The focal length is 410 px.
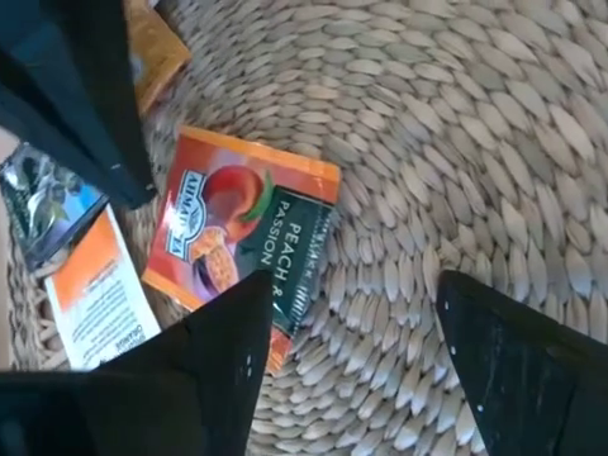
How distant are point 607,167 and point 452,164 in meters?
0.033

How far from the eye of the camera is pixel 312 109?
5.05 inches

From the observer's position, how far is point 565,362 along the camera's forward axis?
0.062 m

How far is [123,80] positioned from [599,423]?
157 mm

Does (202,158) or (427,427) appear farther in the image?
(202,158)

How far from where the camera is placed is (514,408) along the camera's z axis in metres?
0.075

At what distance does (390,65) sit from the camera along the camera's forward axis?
0.377ft

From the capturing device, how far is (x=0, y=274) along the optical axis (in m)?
0.247

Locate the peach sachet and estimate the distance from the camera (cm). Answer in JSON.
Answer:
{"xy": [240, 241], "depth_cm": 13.6}

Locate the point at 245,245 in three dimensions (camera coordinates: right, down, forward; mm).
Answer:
(-19, 6, 135)

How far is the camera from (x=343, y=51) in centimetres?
12.3

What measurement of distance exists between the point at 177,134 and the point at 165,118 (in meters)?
0.017

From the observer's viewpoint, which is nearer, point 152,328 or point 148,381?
point 148,381

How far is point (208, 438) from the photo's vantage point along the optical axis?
6.1 cm

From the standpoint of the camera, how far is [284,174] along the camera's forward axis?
0.423ft

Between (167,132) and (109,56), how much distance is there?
0.111 feet

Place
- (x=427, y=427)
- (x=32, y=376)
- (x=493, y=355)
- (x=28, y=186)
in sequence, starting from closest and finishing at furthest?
1. (x=32, y=376)
2. (x=493, y=355)
3. (x=427, y=427)
4. (x=28, y=186)

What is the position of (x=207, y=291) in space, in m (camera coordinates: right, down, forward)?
(-0.033, 0.022, 0.144)
